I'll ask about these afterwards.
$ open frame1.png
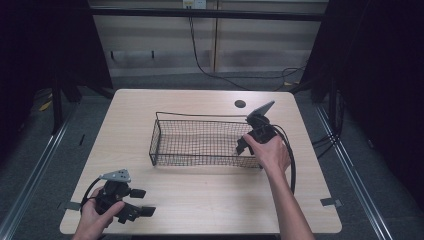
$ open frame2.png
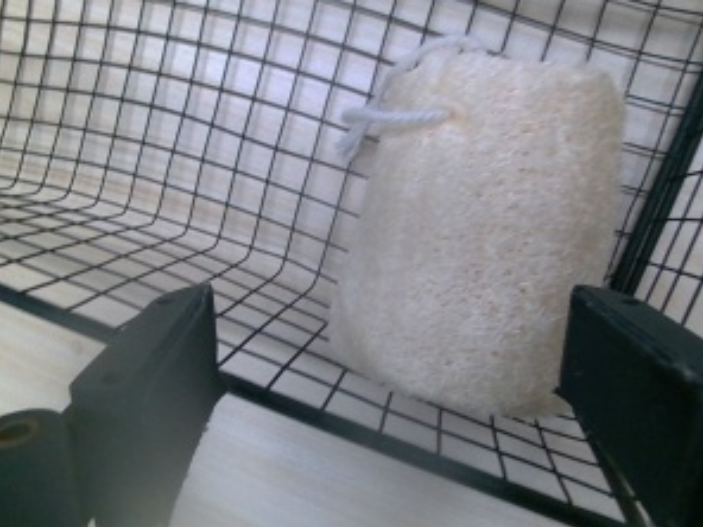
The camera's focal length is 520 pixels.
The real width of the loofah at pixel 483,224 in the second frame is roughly 5.8 cm.
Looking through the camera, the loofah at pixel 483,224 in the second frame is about 11.0 cm away.
